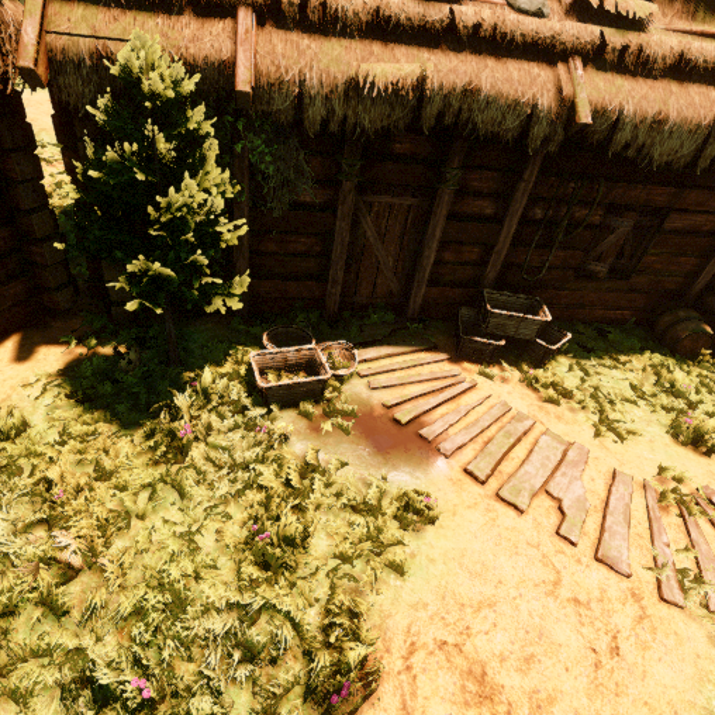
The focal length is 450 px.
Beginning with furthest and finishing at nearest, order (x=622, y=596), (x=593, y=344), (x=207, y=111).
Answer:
(x=593, y=344) → (x=207, y=111) → (x=622, y=596)

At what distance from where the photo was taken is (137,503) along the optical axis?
4.37 metres

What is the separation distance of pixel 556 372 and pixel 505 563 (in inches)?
145

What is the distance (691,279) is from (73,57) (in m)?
9.83

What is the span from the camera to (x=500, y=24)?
5.47m

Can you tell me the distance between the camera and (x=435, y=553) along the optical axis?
4.52m

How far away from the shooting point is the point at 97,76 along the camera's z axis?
15.1 feet

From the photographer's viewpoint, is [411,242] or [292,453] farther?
[411,242]

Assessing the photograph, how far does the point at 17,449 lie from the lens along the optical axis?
180 inches

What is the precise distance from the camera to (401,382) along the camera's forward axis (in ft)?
21.1

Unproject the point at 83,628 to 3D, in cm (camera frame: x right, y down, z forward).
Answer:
(-230, 227, 361)

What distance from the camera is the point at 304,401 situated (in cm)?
579

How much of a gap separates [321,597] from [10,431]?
3795mm

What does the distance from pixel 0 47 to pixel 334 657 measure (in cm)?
670

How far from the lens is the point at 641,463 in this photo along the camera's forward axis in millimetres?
6005

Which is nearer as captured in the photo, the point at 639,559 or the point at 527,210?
the point at 639,559

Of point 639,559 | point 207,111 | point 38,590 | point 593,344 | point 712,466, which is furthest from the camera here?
point 593,344

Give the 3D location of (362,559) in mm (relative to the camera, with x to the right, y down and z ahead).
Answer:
(35, 1944, 4339)

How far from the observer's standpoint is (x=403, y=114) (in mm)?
5476

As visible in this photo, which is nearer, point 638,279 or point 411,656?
point 411,656

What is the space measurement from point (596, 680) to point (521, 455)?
7.68 feet

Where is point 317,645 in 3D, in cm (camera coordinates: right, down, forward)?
(-34, 239, 371)

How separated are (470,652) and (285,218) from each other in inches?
216
